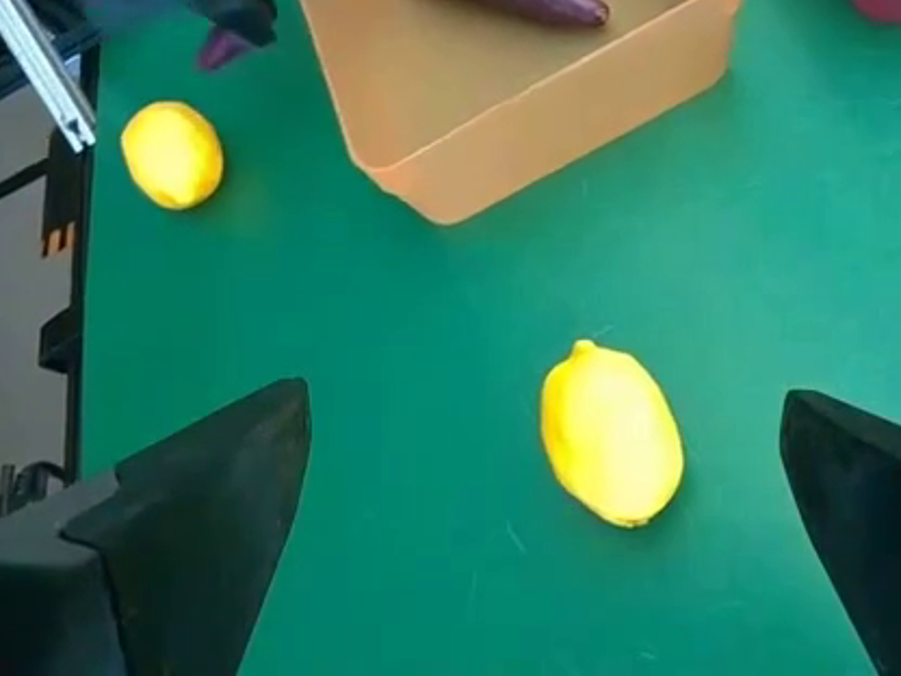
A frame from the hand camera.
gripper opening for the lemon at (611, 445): 2.4 inches
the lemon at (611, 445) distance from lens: 9.7 inches
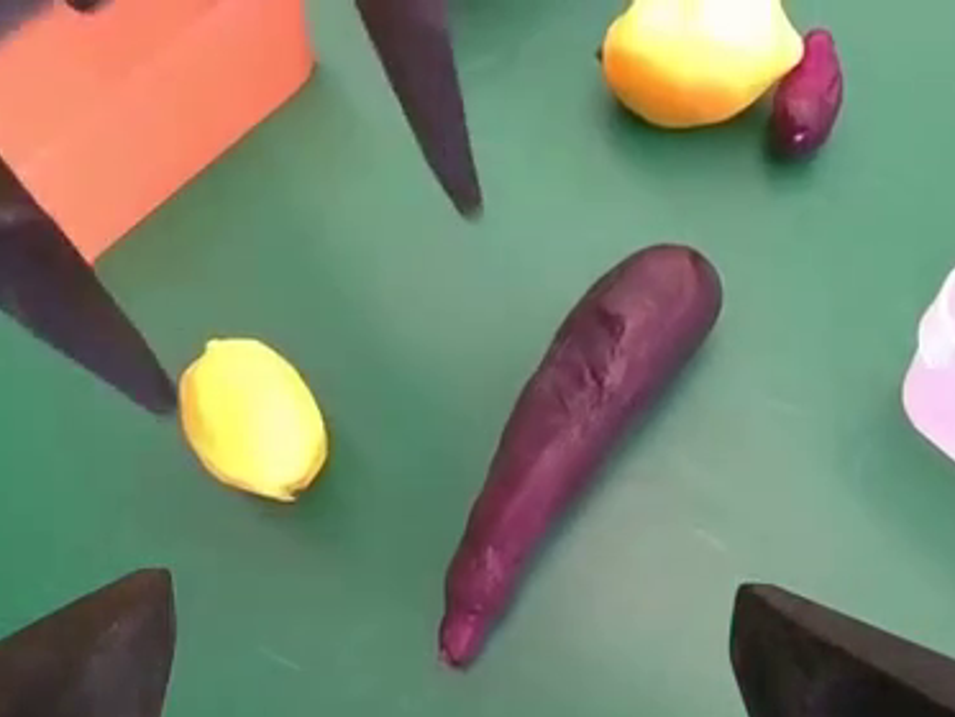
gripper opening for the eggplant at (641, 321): 1.4 inches
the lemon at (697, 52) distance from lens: 11.8 inches
